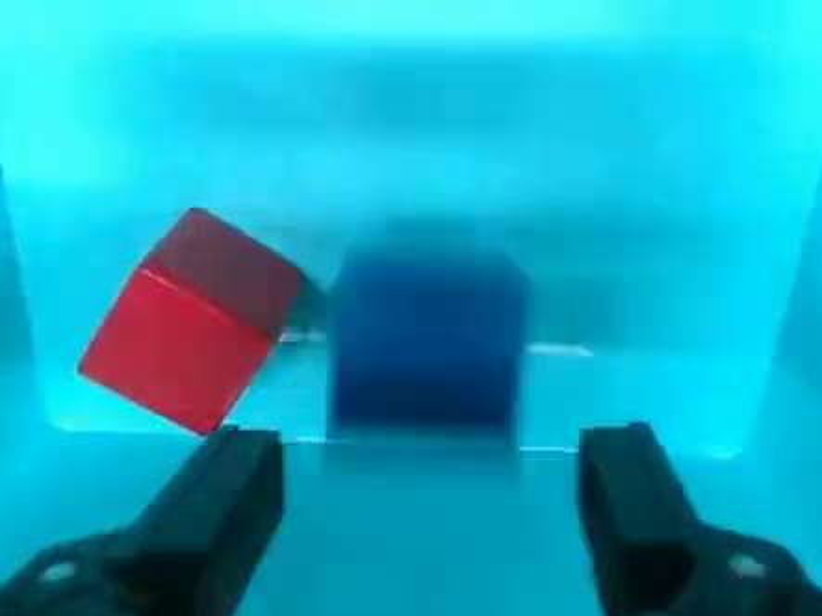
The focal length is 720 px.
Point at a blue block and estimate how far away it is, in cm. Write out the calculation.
Location: (425, 336)
Edge pixels: (332, 339), (523, 352)
Size in pixels = √((523 - 332)² + (352 - 339)²) = 191 px
Actual size ≈ 6.8 cm
Distance from the camera = focal length × actual size / size in pixels = 720 × 6.8 / 191 = 25.6 cm
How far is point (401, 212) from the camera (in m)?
0.265
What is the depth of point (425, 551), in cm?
26.3
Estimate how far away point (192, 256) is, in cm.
23.2
